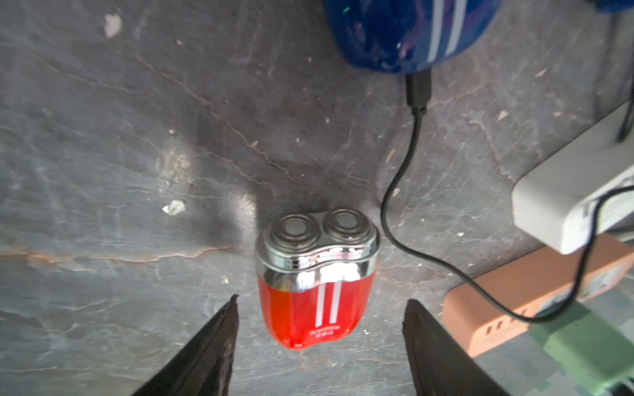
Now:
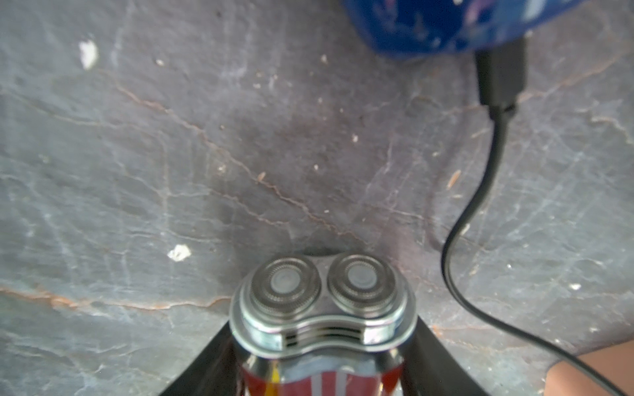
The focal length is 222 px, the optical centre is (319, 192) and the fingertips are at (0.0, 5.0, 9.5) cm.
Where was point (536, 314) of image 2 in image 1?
[438, 255]
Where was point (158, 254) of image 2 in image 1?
[154, 208]
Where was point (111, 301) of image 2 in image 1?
[97, 255]
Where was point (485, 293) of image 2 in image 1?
[407, 240]
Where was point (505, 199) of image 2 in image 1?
[421, 171]
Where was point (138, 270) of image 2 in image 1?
[131, 224]
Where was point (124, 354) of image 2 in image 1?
[103, 309]
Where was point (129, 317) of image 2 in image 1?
[115, 271]
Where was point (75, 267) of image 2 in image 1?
[63, 221]
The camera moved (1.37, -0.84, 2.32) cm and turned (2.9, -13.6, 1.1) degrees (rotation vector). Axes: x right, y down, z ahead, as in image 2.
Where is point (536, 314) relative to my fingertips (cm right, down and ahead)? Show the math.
In image 1: (438, 255)
Lens distortion: small
Corrected for the turn = (438, 255) rotated by (-2.9, 13.6, -1.1) degrees = (522, 277)
Disparity in y = 277 - 314 = -37 px
Pixels from centre = 277 - 192 = 85 px
Depth = (focal length × move down - pixels from centre × move ahead) / disparity = (222 × (-0.84) - 85 × 2.32) / (-37) = (-186.48 - 197.2) / (-37) = -383.68 / (-37) = 10.4 cm
Right of the camera ≈ 10.2 cm
Down from the camera ≈ 5.4 cm
From the fingertips = (right, down, depth) - fingertips = (10.2, 5.4, 10.4) - (0.0, 5.0, 9.5) = (10.2, 0.4, 0.9) cm
Would closing now pinch that exact spot? no
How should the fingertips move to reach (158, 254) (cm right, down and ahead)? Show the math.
In image 1: (154, 208)
Lens distortion: small
Corrected for the turn = (154, 208) rotated by (-2.9, 13.6, -1.1) degrees = (224, 219)
Disparity in x = 224 - 158 = 66 px
Pixels from centre = 224 - 319 = -95 px
Depth = (focal length × move right - pixels from centre × move ahead) / disparity = (222 × 1.37 - (-95) × 2.32) / 66 = (304.14 - (-220.4)) / 66 = 524.54 / 66 = 7.9 cm
Right of the camera = (x - centre x) × depth / focal length = (158 - 319) × 7.9 / 222 = -5.7 cm
Down from the camera = (y - centre y) × depth / focal length = (254 - 192) × 7.9 / 222 = 2.2 cm
From the fingertips = (right, down, depth) - fingertips = (-5.7, 2.2, 7.9) - (0.0, 5.0, 9.5) = (-5.7, -2.8, -1.6) cm
Would closing now pinch that exact spot? no
